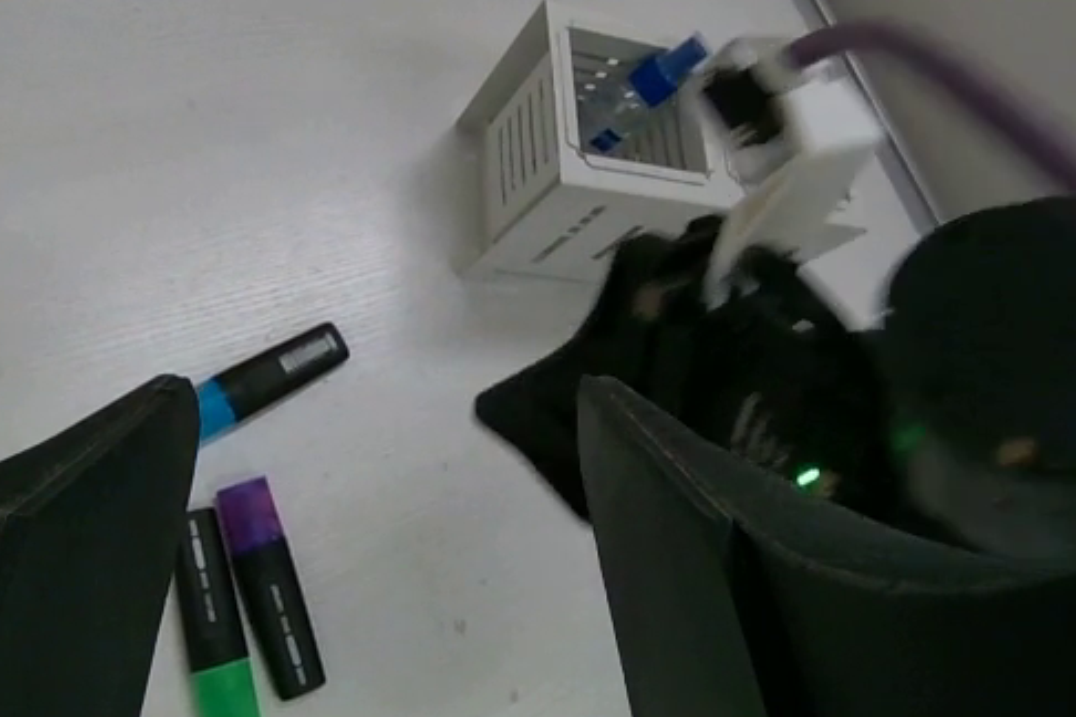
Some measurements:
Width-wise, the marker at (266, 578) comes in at 2.7 centimetres.
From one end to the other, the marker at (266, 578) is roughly 10.2 centimetres.
